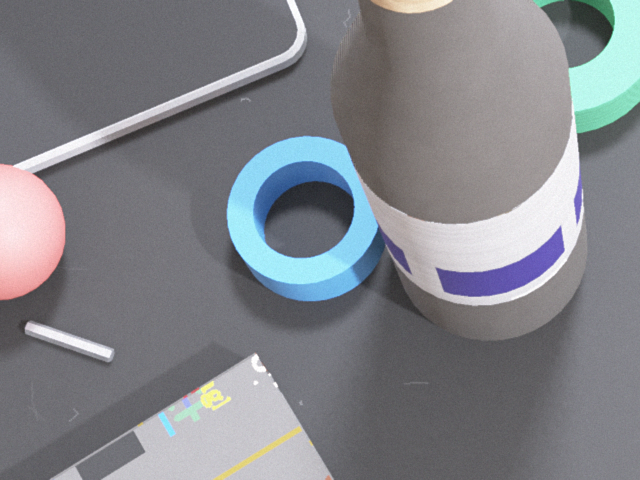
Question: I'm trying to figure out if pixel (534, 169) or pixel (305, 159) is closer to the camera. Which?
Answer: Pixel (534, 169).

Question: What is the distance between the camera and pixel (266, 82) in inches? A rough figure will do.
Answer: 26 inches.

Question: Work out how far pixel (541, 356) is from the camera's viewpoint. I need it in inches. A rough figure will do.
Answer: 25 inches.

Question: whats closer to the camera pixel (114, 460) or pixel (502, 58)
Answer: Pixel (502, 58).

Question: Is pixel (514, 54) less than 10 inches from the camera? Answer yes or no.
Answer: No.

